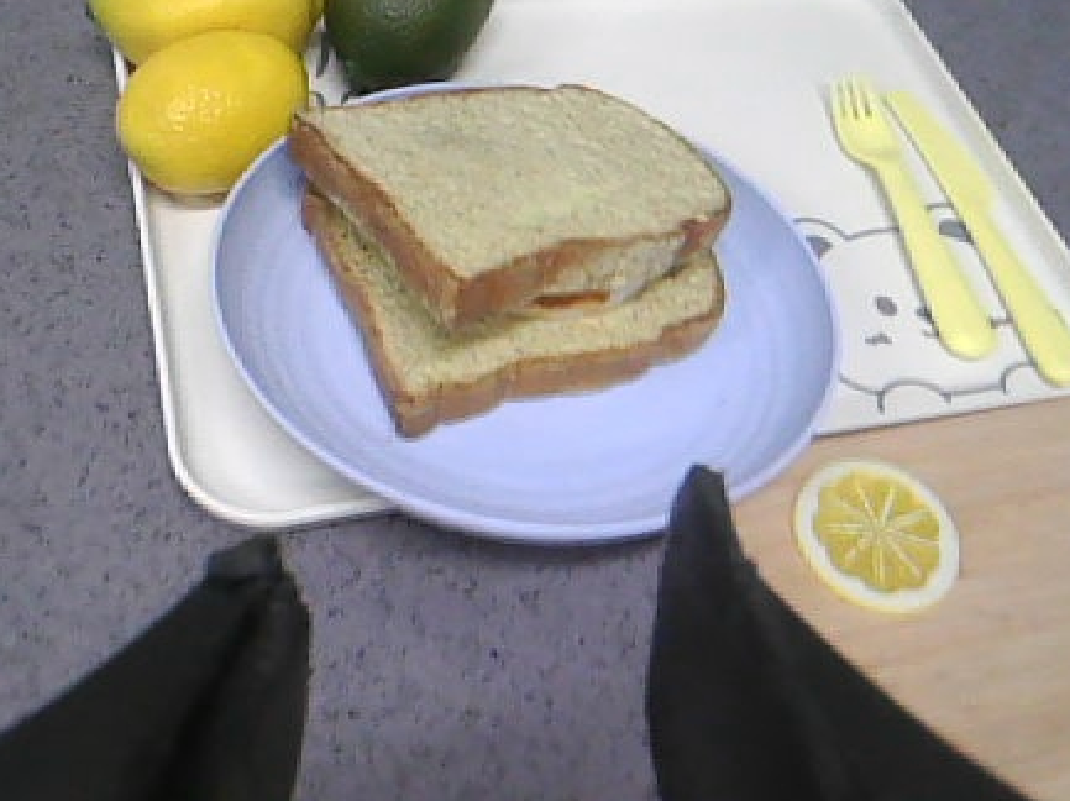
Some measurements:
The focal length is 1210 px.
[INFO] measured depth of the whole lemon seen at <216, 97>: 444 millimeters
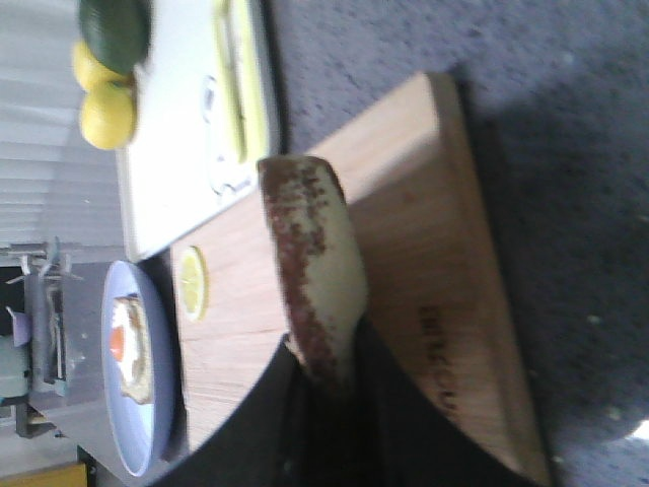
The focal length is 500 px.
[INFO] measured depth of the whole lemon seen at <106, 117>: 562 millimeters
